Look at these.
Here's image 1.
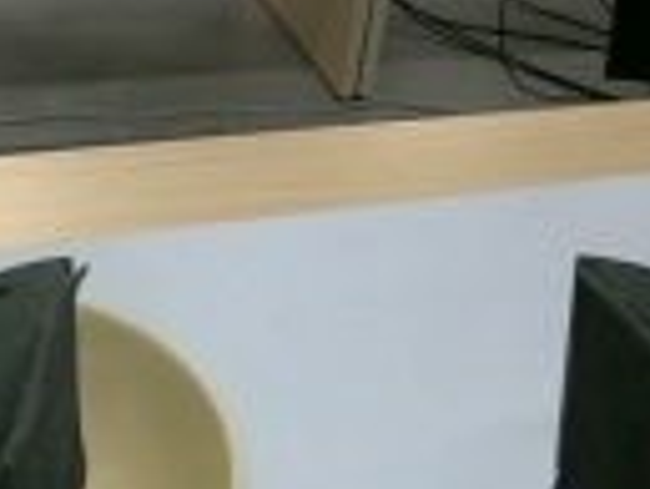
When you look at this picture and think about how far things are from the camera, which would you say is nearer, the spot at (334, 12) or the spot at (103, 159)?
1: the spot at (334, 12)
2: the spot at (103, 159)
2
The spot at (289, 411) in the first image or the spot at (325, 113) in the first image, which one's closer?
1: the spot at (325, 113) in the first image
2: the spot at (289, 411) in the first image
2
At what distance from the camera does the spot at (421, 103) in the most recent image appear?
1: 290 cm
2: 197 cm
2
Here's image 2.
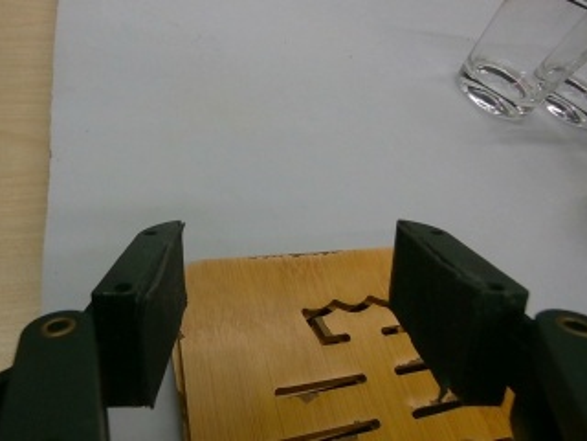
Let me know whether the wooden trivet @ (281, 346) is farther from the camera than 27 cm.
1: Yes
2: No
2
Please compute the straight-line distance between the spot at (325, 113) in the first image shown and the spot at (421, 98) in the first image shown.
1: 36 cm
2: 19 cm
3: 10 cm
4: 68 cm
2
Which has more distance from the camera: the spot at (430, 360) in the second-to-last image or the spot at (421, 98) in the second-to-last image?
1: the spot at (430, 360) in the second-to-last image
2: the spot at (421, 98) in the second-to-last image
2
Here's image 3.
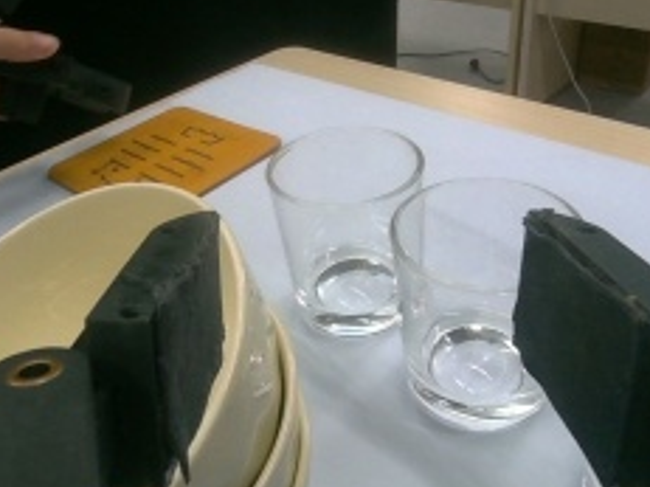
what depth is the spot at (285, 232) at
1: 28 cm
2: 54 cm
1
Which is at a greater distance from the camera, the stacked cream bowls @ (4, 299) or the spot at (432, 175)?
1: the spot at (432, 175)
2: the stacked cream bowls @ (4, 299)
1
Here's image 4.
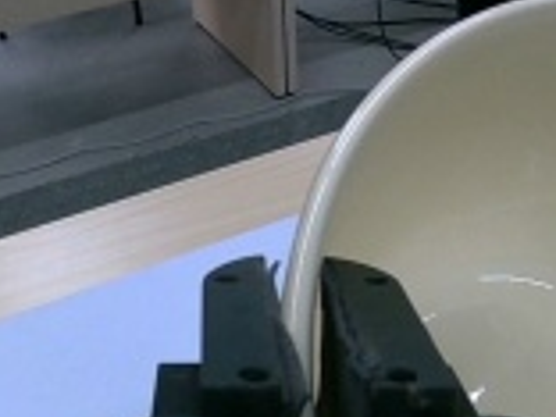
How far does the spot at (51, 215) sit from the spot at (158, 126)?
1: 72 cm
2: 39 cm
2
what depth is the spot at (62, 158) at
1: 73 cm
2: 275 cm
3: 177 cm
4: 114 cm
3
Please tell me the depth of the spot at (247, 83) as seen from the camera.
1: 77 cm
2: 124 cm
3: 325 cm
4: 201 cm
4
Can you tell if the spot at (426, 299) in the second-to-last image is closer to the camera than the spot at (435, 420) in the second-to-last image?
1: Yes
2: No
1
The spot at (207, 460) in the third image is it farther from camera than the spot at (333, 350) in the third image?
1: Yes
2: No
2
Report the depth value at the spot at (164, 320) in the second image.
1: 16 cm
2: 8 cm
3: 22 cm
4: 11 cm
2
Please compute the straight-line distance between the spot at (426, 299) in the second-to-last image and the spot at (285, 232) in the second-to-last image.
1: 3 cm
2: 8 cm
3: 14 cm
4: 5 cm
2
